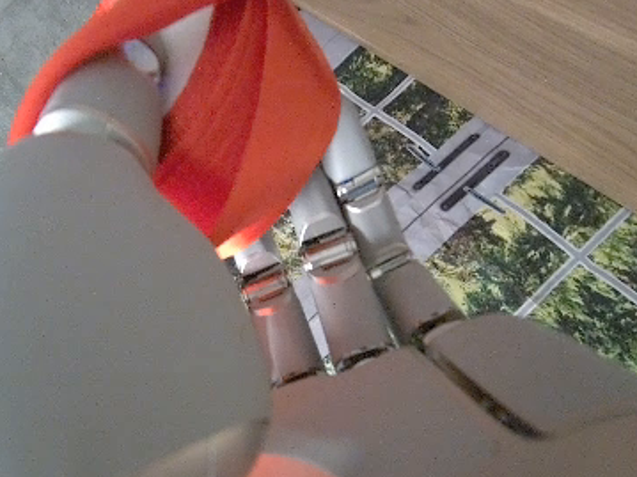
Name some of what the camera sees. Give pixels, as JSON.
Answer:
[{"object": "ribbon", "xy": [243, 91]}]

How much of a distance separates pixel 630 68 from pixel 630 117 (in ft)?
0.172

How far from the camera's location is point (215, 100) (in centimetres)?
9.7

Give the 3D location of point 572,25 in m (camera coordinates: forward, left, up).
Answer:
(0.475, -0.246, 0.194)

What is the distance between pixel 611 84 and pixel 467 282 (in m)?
0.230

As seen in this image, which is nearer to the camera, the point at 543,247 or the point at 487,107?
the point at 543,247

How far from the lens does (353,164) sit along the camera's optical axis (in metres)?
0.133

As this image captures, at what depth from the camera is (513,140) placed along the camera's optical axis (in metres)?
0.625

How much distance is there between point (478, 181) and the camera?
0.596 meters

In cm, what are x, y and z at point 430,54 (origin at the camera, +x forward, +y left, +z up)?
(63.5, -15.1, 24.1)

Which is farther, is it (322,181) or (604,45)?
(604,45)

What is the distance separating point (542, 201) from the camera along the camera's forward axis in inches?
22.80

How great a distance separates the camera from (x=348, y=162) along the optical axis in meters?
0.133

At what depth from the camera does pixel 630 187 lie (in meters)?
0.544

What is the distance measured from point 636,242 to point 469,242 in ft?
0.588

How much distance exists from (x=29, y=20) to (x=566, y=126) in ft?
3.029

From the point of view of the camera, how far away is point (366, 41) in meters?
0.719

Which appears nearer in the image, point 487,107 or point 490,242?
point 490,242
